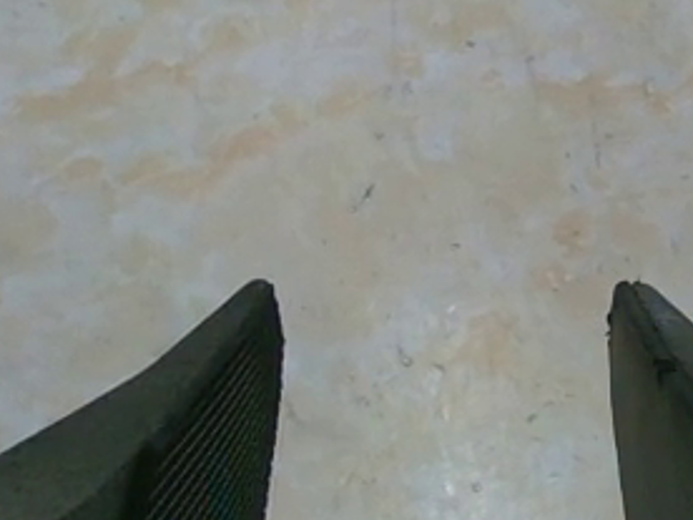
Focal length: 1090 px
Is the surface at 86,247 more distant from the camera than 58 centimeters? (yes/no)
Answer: No
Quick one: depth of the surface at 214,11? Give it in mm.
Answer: Depth: 344 millimeters.
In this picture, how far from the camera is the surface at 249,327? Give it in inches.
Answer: That's 5.0 inches.
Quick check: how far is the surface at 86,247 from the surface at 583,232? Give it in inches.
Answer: About 6.4 inches.
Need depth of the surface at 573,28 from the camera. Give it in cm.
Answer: That's 37.6 centimeters.
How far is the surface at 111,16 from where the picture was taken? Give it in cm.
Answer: Depth: 33.6 centimeters.
